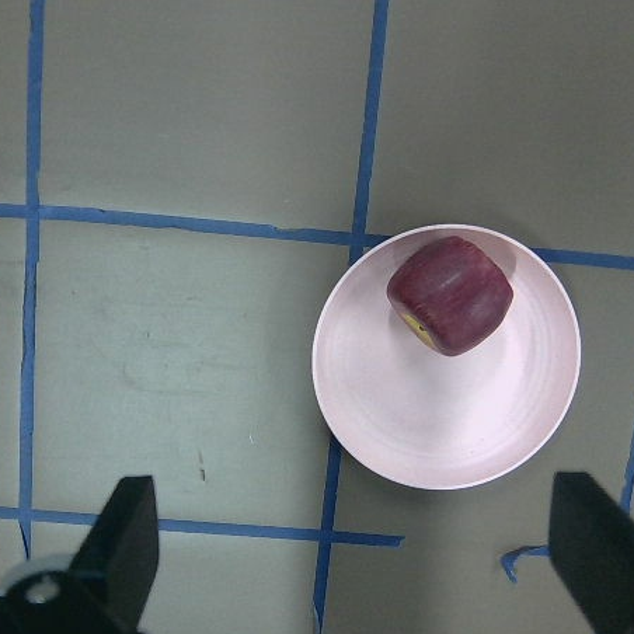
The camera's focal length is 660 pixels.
What would the camera-frame (x right, y down, z forward) coordinates of the apple be, in mm, if you shifted the origin to the gripper's fingertips?
80, -65, 261
